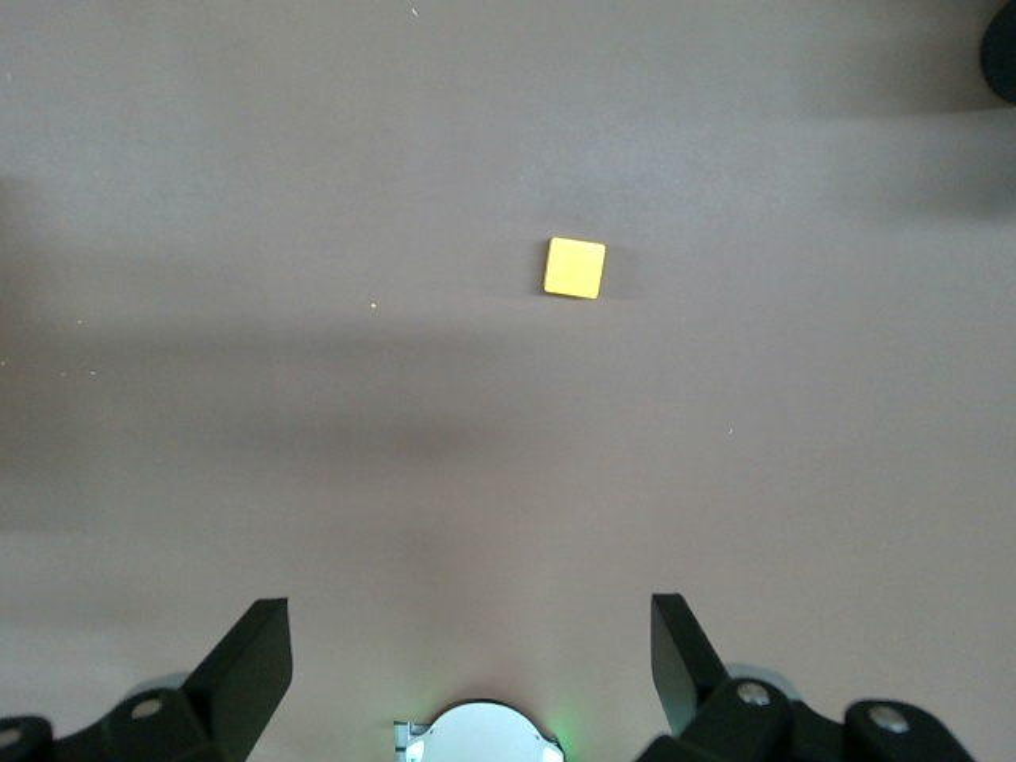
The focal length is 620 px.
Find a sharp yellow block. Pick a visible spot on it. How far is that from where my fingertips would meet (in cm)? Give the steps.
Where the fingertips would meet: at (471, 607), depth ≈ 16.4 cm
Sharp yellow block: at (573, 261), depth ≈ 56.1 cm
Ahead = object depth − fingertip depth = 56.1 − 16.4 = 39.7 cm
Right of the fingertips ≈ 6.7 cm
Down from the fingertips ≈ -17.1 cm
Straight-line distance = √(ahead² + right² + down²) = √(39.7² + 6.7² + (-17.1)²) = 43.7 cm
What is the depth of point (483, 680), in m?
0.719
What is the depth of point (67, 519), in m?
0.694
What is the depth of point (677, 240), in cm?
59.7
